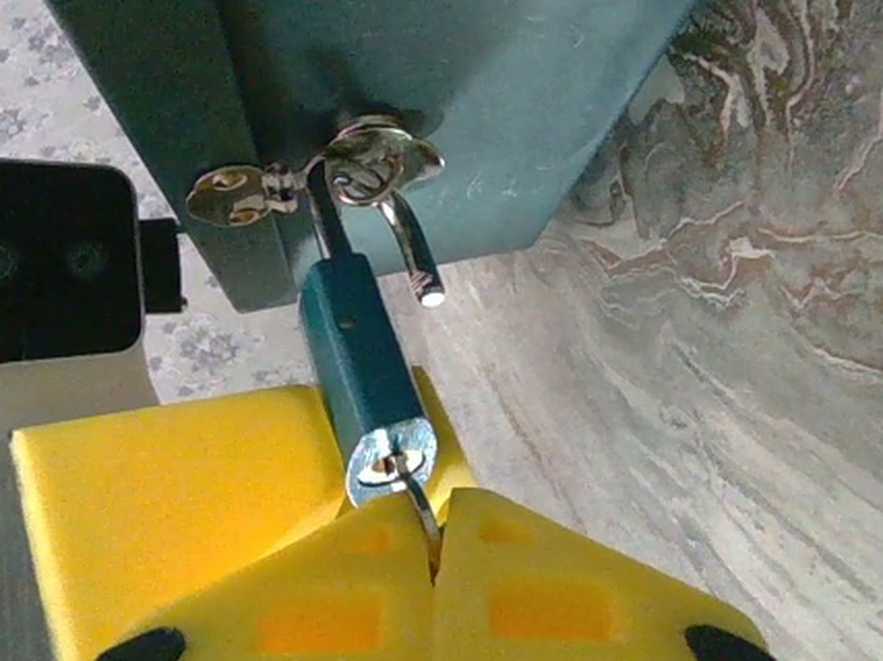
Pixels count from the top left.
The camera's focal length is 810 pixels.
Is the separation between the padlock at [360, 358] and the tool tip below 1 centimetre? no
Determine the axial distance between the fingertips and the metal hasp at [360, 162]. Around 3.4 centimetres to go.
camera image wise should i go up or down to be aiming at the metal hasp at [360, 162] Should be up.
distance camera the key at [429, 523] 8.3 centimetres, roughly.
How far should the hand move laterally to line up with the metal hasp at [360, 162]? Approximately 1.0 centimetres left.
